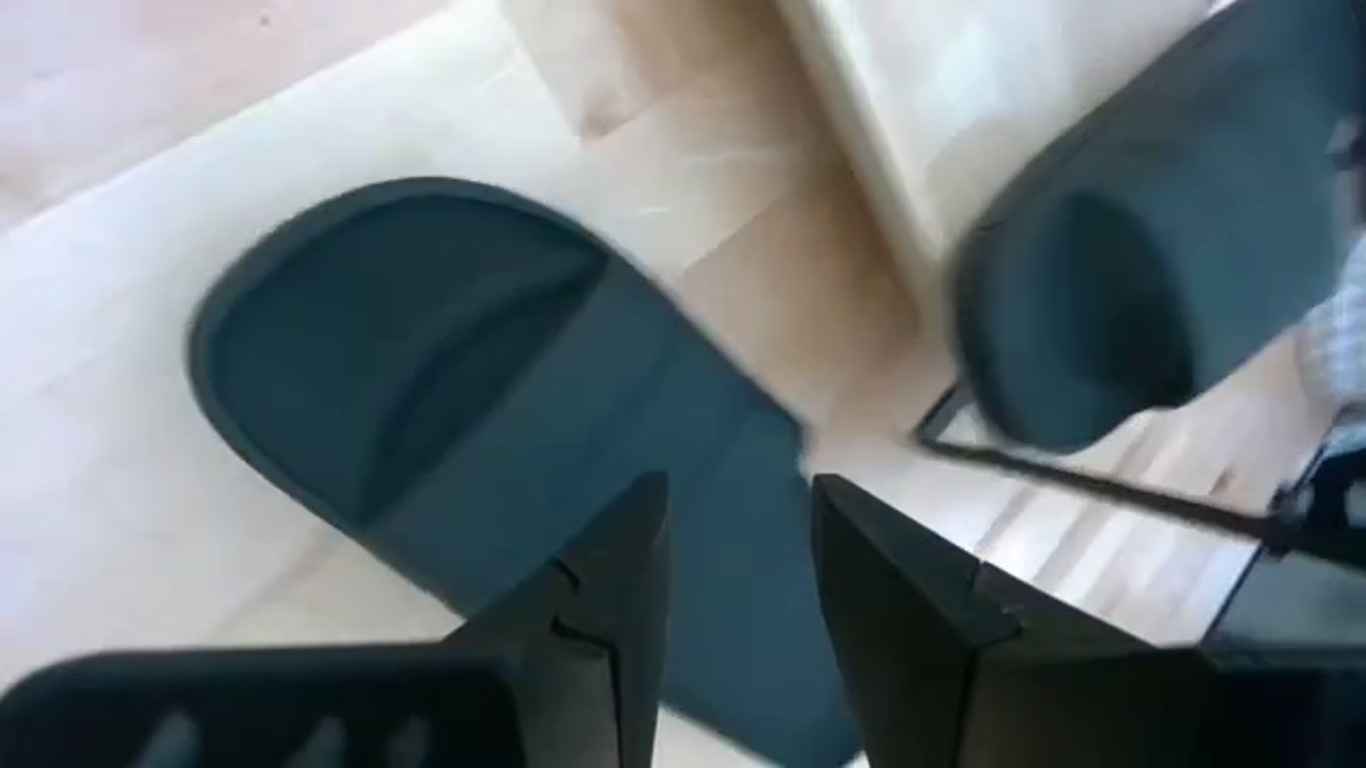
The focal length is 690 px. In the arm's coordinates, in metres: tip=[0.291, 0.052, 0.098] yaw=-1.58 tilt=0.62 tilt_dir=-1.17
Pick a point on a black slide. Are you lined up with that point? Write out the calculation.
Black slide: at (453, 372)
Spot straight below the gripper: (554, 435)
Error right in the picture ≈ -0.023 m
Error up in the picture ≈ 0.017 m
Picture right, in the arm's axes = (cos(yaw), sin(yaw)) = (cos(-1.58), sin(-1.58)) = (-0.009, -1.000)
Picture up, in the arm's axes = (-sin(yaw), cos(yaw)) = (1.000, -0.009)
Move = error right · picture right + error up · picture up = -0.023 · (-0.009, -1.000) + 0.017 · (1.000, -0.009) = (0.017, 0.023) m
New position = tip + move = (0.291, 0.052) + (0.017, 0.023) = (0.308, 0.075) m
Length of the move = √(0.017² + 0.023²) = 0.029 m
Lined up (within 0.02 m)? 0.029 ≥ 0.02, so no
